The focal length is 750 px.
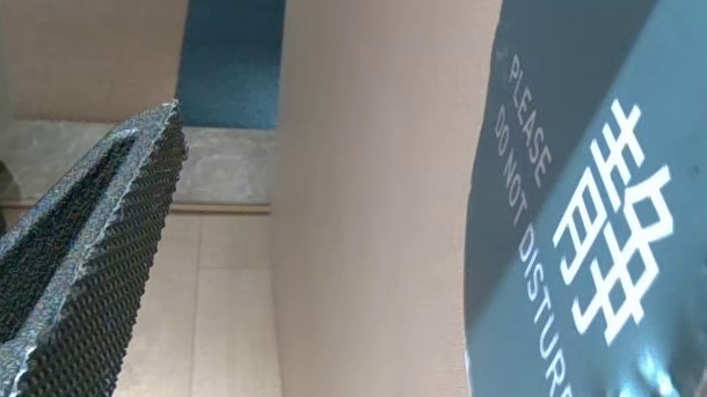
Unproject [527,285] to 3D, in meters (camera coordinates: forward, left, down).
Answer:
(0.113, -0.027, 0.013)

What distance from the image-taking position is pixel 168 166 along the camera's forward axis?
0.113 meters

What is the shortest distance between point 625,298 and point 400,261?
0.943 feet

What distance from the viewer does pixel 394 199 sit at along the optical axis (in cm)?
38.9

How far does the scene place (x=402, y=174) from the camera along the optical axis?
372 mm

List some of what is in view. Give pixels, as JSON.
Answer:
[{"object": "sign", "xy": [697, 139]}]

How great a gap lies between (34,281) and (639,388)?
69 mm

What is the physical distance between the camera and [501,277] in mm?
123

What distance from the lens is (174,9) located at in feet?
6.227

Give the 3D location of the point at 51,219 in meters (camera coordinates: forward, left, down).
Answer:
(0.091, 0.036, 0.002)

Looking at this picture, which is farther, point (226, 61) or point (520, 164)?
point (226, 61)

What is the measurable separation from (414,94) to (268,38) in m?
1.483

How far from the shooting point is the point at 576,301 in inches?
3.90

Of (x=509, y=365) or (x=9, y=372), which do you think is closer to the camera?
(x=9, y=372)

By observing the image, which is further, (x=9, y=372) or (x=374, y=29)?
(x=374, y=29)

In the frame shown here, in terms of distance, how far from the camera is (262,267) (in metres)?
1.262

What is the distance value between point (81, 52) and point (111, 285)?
1.807 metres

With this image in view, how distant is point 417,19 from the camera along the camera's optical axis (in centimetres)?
34.4
